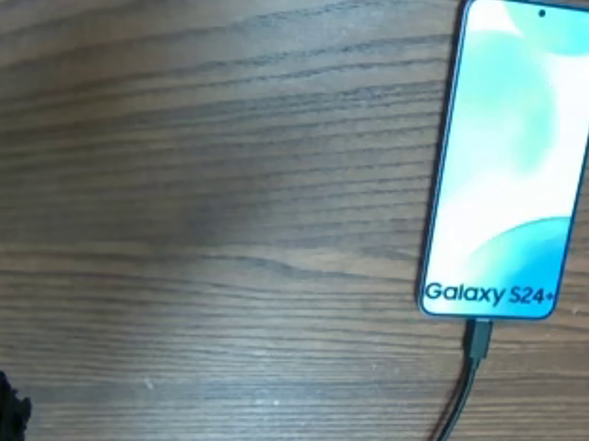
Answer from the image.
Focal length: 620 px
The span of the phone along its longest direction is 0.156 m.
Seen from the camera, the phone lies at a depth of 0.290 m.
